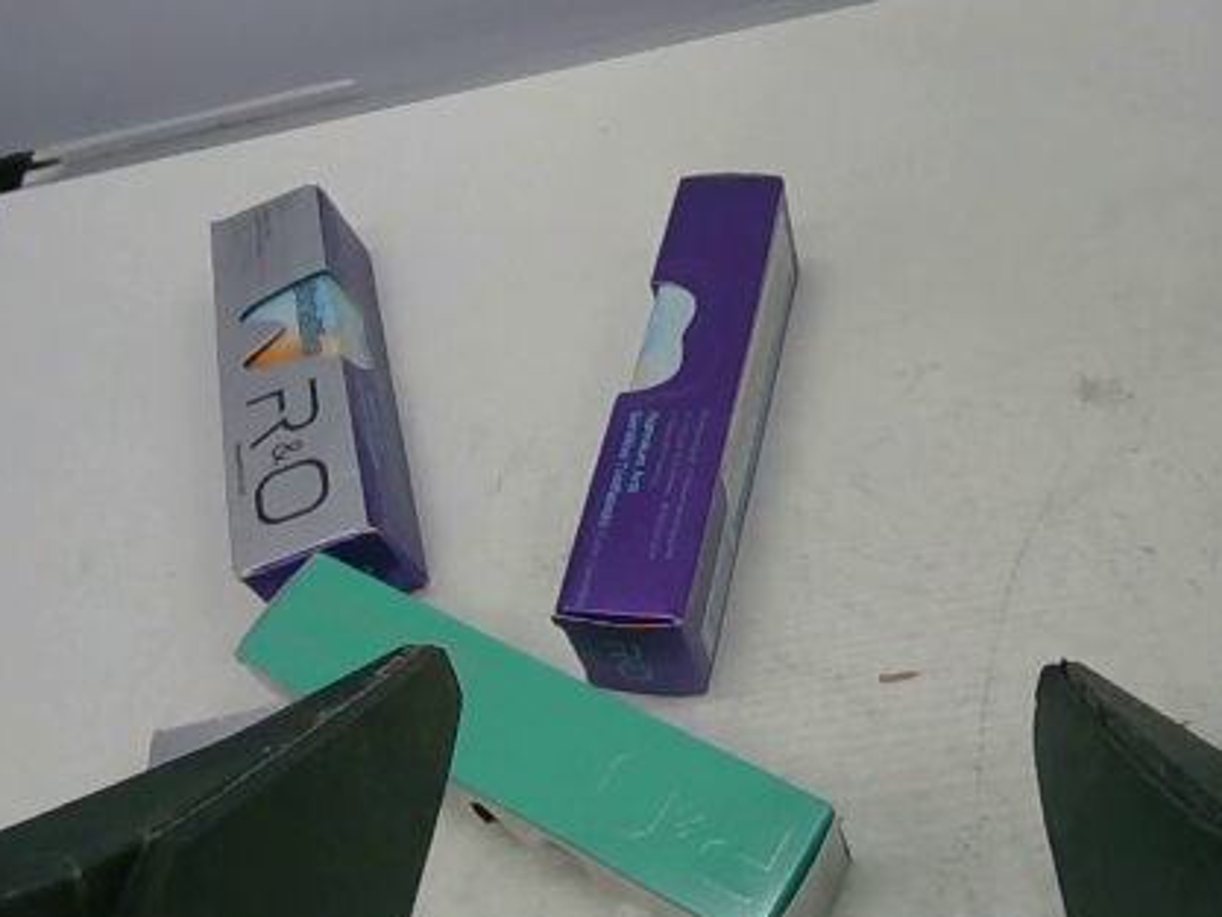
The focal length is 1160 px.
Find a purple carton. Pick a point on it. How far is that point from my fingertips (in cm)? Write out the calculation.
Where the fingertips would meet: at (740, 684), depth ≈ 14.9 cm
Purple carton: at (663, 511), depth ≈ 34.3 cm
Ahead = object depth - fingertip depth = 34.3 - 14.9 = 19.4 cm
Right of the fingertips ≈ -2.9 cm
Down from the fingertips ≈ -2.9 cm
Distance = √(ahead² + right² + down²) = √(19.4² + (-2.9)² + (-2.9)²) = 19.8 cm
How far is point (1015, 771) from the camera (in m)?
0.334
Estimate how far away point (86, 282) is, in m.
0.527
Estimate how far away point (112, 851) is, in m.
0.081
